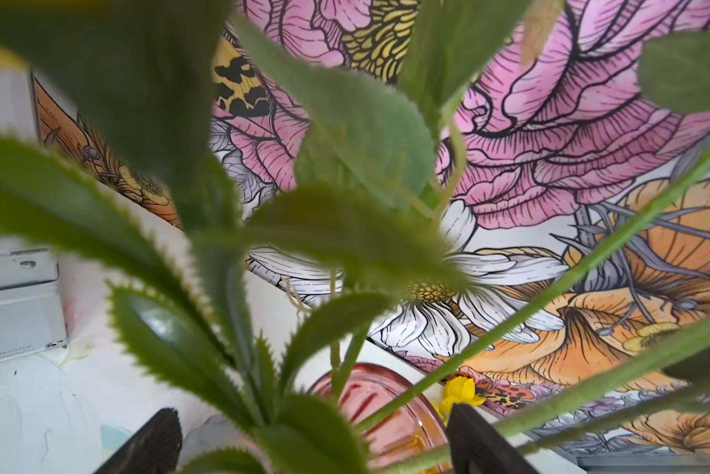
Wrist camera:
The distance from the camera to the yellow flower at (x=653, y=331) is 31.4 centimeters.
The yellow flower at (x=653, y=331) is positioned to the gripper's right.
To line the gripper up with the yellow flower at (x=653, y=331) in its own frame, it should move 32.9 centimeters to the right and 12.4 centimeters down.
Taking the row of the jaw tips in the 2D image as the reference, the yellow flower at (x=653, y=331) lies above it.
